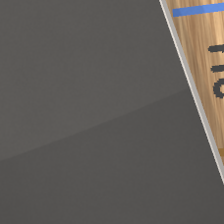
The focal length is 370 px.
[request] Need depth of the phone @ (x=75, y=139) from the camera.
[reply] Around 3.8in.
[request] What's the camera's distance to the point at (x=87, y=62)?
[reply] It's about 3.9in away.
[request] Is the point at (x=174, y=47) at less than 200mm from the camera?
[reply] yes
